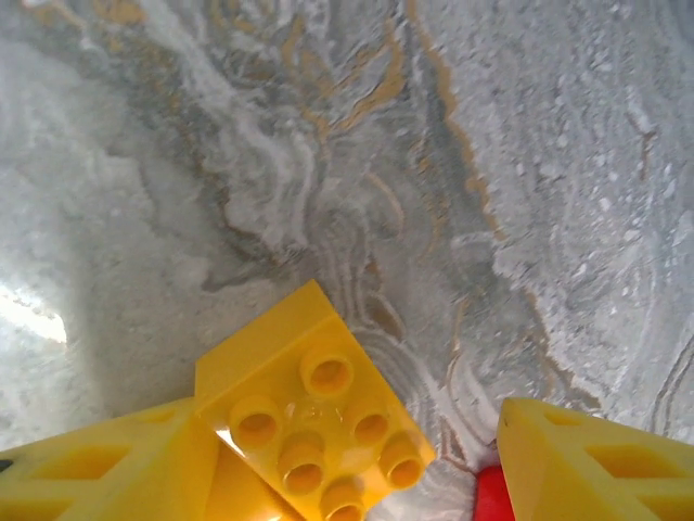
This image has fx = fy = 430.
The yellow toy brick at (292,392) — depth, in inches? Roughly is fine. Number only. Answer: 3
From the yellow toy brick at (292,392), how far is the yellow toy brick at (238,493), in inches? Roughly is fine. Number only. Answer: 1
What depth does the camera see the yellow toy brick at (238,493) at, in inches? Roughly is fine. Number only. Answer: 4
